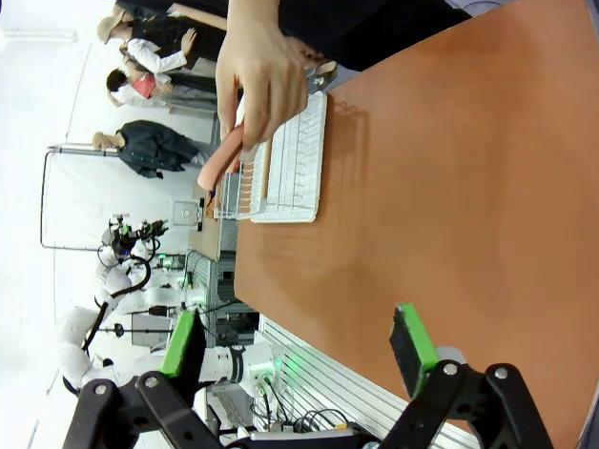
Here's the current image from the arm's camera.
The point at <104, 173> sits 310.5 cm from the camera.
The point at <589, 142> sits 28.0 cm from the camera.
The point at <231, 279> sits 224.1 cm from the camera.
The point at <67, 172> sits 293.5 cm from the camera.
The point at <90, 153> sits 302.3 cm from the camera.
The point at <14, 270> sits 287.2 cm from the camera.
